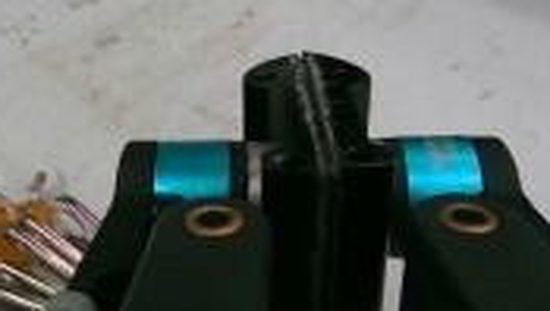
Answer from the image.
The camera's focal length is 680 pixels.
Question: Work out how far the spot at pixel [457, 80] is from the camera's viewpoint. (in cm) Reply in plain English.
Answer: Depth: 21.4 cm.

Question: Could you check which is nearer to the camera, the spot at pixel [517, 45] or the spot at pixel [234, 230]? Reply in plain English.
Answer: Looks like the spot at pixel [234, 230].

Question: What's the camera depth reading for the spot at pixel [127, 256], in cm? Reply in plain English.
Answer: It's about 8.1 cm away.

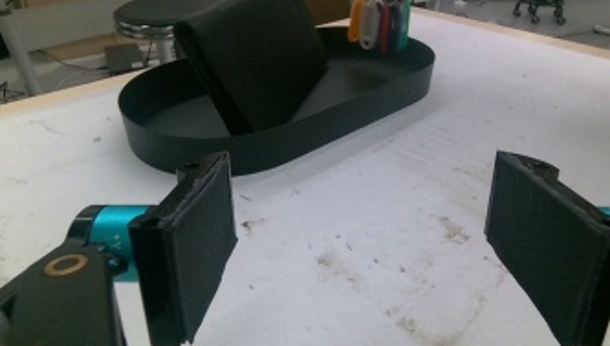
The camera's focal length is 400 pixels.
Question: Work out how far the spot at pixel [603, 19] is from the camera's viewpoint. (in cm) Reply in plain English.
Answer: Depth: 296.1 cm.

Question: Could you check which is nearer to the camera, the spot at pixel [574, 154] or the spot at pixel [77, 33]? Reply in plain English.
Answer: Looks like the spot at pixel [574, 154].

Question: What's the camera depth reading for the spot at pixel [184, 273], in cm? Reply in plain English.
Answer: It's about 7.5 cm away.

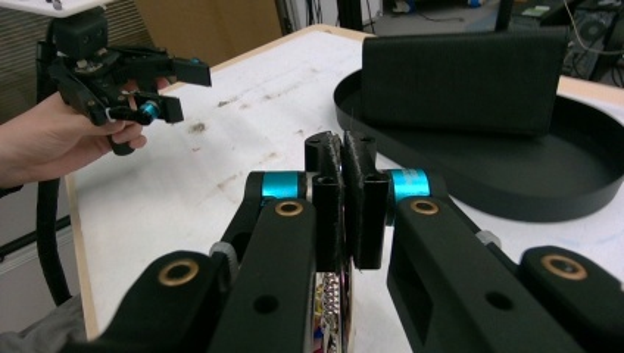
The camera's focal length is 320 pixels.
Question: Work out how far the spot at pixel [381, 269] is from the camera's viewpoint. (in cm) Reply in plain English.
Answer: Depth: 23.8 cm.

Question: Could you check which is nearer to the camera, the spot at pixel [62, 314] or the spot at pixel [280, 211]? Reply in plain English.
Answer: Looks like the spot at pixel [280, 211].

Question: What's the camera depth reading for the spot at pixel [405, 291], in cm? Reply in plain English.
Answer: It's about 7.7 cm away.

